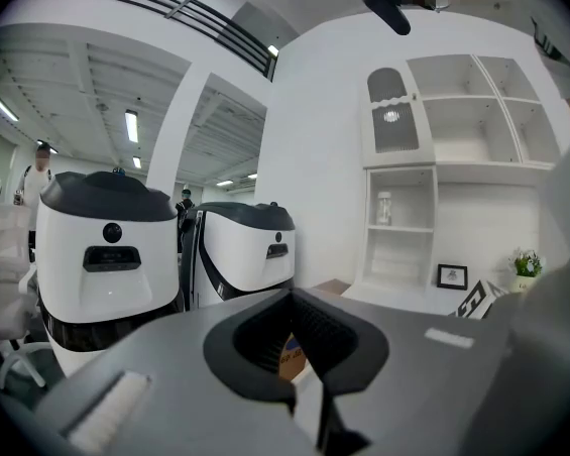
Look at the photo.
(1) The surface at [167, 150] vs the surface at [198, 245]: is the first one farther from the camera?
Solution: Yes.
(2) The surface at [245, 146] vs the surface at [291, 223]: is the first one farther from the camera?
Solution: Yes.
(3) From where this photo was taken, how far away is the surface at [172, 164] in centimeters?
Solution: 95.2 centimetres.
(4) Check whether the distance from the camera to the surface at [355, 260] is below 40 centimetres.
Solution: No.
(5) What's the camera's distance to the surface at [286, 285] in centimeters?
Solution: 85.9 centimetres.
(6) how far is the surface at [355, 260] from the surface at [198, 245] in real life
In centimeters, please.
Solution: 86.6 centimetres.
